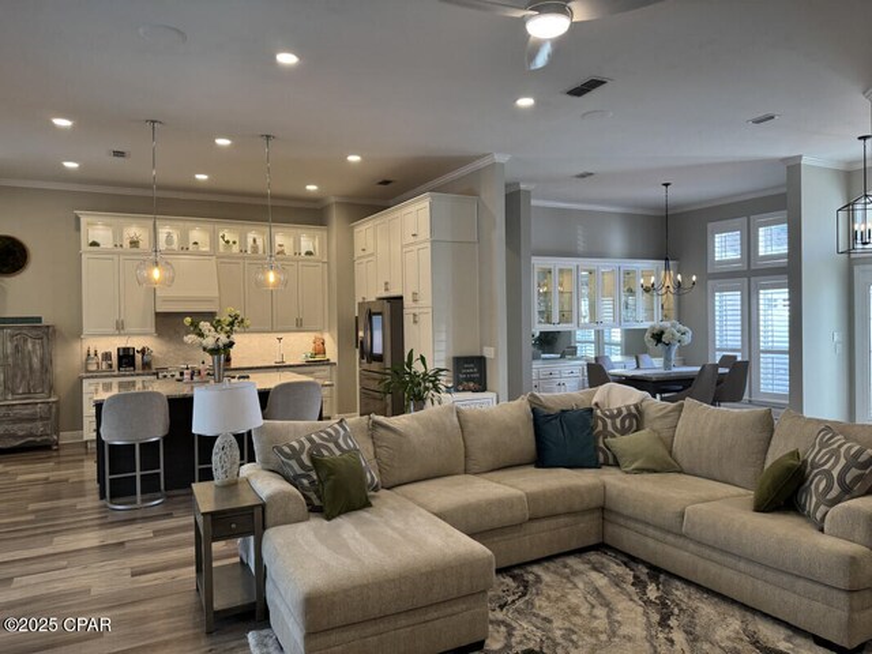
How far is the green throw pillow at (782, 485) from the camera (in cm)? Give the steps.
Endpoints: (796, 449), (766, 513)
True size ≈ 37.3 cm
Size in the image = sqrt((796 - 766)^2 + (513 - 449)^2) = 71 px
Focal length ≈ 610 px
Distance = focal length * true size / size in the image = 610 * 37.3 / 71 = 320.5 cm
